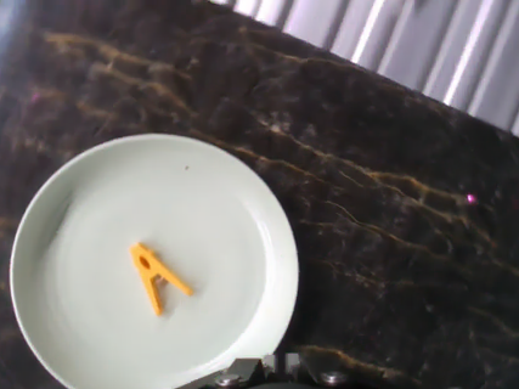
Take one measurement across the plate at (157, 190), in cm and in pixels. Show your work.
Physical size ≈ 19.5 cm
Edges: (15, 312), (283, 212)
Size in pixels = √((283 - 15)² + (312 - 212)²) = 286 px
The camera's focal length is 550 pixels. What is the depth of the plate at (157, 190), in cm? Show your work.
Distance from the camera = focal length · physical size / size in pixels = 550 · 19.5 / 286 = 37.5 cm
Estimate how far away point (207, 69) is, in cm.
41.4
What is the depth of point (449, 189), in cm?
43.4
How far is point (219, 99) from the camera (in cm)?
41.5
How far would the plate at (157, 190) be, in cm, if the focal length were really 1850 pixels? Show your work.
Distance from the camera = focal length · physical size / size in pixels = 1850 · 19.5 / 286 = 126.1 cm
